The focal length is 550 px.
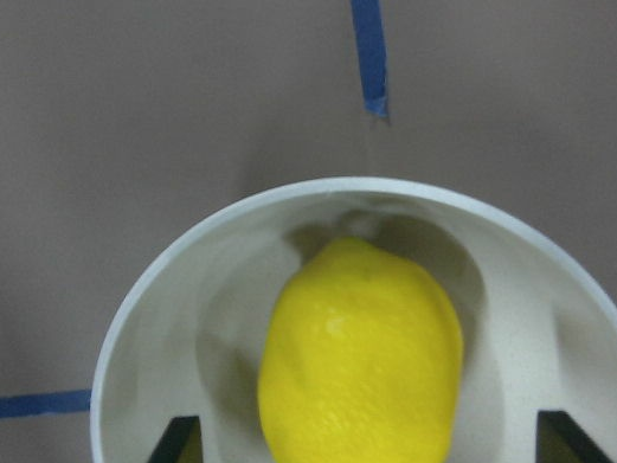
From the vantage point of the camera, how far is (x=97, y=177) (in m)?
0.22

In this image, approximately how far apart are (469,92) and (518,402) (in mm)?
111

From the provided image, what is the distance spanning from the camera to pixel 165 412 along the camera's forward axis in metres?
0.18

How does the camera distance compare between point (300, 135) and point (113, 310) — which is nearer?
point (300, 135)

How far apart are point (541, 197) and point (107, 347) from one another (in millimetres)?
150

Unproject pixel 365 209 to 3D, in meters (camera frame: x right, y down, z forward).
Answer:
(0.020, -0.008, 0.197)

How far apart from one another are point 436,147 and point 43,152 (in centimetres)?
15.3

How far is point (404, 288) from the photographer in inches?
6.29

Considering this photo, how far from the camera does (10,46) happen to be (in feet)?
0.70

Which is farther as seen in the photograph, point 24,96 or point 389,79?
point 24,96

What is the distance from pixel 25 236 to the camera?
230 mm

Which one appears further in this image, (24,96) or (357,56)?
(24,96)

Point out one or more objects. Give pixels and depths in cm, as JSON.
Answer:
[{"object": "lemon", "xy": [359, 377], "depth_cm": 15.1}, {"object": "bowl", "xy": [181, 288], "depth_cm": 16.4}]

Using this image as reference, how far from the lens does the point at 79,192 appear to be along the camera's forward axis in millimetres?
222

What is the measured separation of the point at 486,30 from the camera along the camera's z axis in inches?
7.31

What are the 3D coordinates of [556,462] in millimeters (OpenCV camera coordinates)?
(60, 56, 133)

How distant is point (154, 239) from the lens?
221 mm

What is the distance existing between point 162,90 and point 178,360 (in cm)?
9.9
